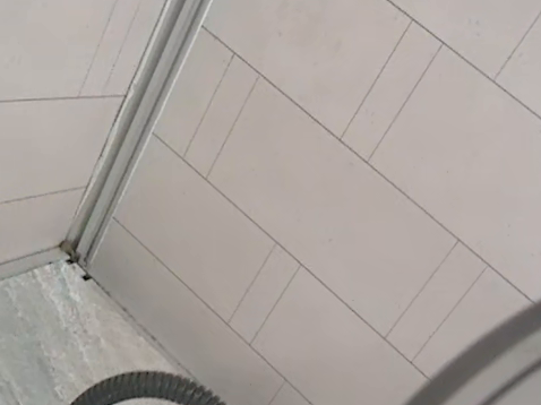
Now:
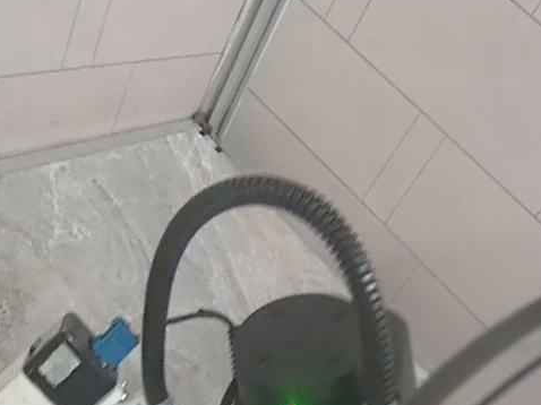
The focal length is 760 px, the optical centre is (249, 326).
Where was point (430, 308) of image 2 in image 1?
out of view
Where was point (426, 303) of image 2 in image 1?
out of view
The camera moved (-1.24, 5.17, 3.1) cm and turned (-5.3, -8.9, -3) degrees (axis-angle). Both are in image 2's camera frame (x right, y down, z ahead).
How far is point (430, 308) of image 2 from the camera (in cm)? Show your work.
Same point in image 1: out of view, so can't triangulate
Depth ≈ 87.3 cm
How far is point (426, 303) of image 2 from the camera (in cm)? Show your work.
Same point in image 1: out of view, so can't triangulate
Depth ≈ 87.7 cm
